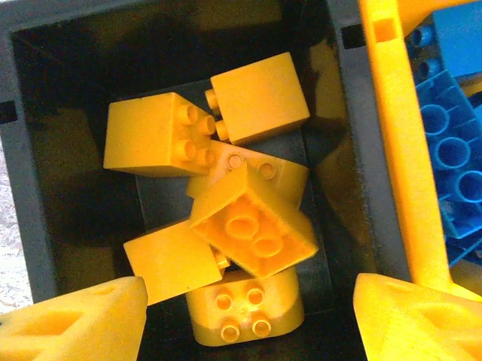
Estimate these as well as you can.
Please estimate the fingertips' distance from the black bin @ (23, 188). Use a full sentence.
Right now, the black bin @ (23, 188) is 0.083m from the gripper tips.
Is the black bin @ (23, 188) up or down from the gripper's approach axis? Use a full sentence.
In the end effector's frame, pointing straight at the black bin @ (23, 188) requires the gripper to move up.
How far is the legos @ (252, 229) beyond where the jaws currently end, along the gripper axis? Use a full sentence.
Along the tool axis, the legos @ (252, 229) sits beyond the tool tip by 0.034m.
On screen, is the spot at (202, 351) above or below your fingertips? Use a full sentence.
In the shot, the spot at (202, 351) is below the fingertips.
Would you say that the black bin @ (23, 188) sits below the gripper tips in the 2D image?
No.
